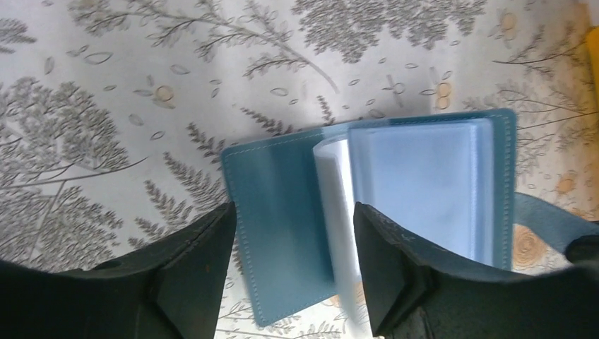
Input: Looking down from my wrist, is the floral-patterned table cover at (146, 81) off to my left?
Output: Yep.
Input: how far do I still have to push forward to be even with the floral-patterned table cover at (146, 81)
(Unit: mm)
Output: About 48 mm, forward only.
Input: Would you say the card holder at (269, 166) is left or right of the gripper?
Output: From what I can see, left.
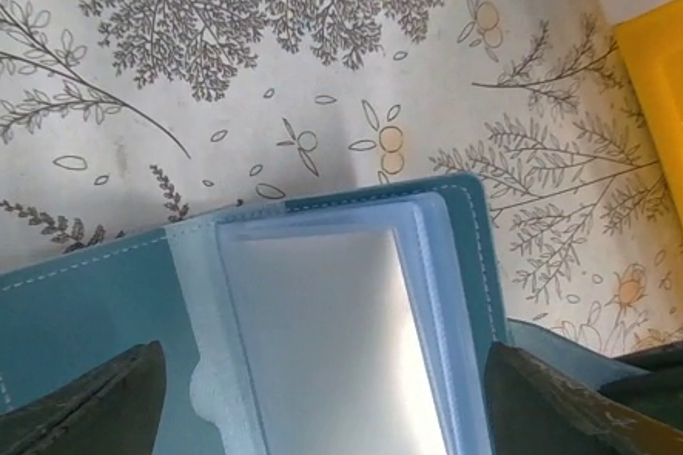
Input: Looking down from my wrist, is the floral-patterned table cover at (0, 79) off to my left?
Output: Yep.
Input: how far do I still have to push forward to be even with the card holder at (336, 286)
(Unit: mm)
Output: About 37 mm, forward only.
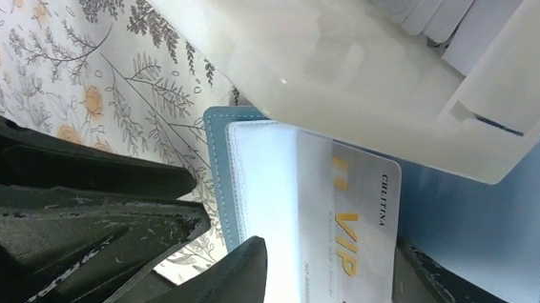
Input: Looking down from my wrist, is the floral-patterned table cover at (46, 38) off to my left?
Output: Yep.
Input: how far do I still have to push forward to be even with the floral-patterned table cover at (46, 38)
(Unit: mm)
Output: About 164 mm, forward only.
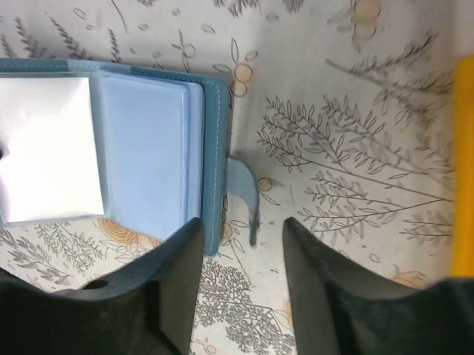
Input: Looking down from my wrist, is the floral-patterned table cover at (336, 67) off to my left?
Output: Nope.
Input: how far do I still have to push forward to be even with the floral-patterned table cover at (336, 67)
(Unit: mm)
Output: About 52 mm, forward only.
